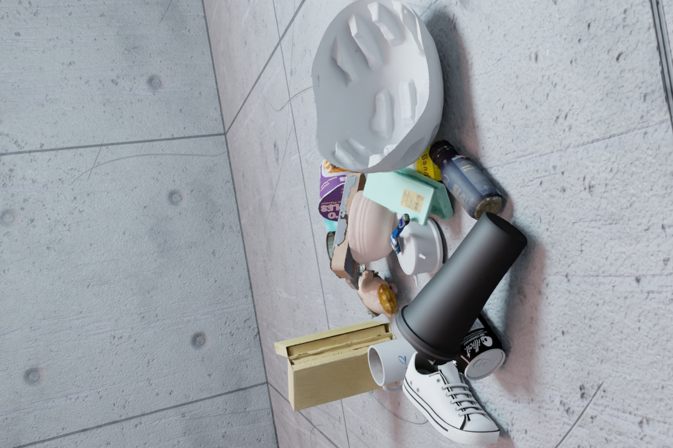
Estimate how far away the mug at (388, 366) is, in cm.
118.2
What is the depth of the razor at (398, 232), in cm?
100.1
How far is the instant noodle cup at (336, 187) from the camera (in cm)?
131.7
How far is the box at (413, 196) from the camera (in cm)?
100.7
